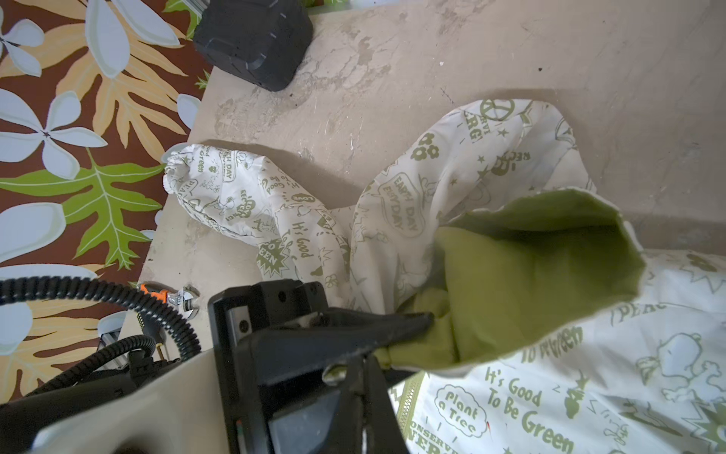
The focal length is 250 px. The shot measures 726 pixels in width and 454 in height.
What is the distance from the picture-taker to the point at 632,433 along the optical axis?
199 mm

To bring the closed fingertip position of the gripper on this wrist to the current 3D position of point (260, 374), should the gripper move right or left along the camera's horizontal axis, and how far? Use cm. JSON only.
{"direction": "left", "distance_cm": 4.6}

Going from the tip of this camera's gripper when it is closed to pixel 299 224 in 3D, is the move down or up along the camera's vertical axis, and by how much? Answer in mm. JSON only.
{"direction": "up", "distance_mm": 53}

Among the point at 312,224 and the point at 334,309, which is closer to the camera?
the point at 334,309

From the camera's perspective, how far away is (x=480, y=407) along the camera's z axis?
244mm

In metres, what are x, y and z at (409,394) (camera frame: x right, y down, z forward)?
(0.052, 0.170, 0.275)

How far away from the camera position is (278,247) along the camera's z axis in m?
0.363

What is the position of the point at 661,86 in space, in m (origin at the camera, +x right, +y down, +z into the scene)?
(0.277, -0.120, 0.234)

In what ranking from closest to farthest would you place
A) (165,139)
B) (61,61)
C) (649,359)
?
(649,359)
(61,61)
(165,139)

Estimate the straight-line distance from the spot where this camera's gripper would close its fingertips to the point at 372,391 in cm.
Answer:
1.9

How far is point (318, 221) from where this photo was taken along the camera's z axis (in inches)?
11.55

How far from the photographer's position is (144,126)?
0.550 meters

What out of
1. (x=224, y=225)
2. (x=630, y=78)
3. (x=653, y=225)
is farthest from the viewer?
(x=224, y=225)

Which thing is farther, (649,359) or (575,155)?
(575,155)

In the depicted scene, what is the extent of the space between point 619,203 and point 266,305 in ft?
1.015

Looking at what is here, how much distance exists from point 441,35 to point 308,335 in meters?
0.388

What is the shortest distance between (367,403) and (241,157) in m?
0.416

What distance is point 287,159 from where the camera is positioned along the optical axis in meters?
0.424

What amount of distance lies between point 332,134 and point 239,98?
25.8 cm

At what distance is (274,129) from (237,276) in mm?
244

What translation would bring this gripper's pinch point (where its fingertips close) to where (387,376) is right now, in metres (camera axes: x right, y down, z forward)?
(0.010, 0.008, 0.012)

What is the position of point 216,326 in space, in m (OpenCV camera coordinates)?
(-0.075, 0.048, 0.131)

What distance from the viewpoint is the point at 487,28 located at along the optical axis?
0.316 metres

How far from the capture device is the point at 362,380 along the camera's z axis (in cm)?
8.5

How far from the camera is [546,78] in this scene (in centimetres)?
27.7

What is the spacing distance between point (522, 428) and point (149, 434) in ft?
0.910

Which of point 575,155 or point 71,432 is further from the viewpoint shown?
point 575,155
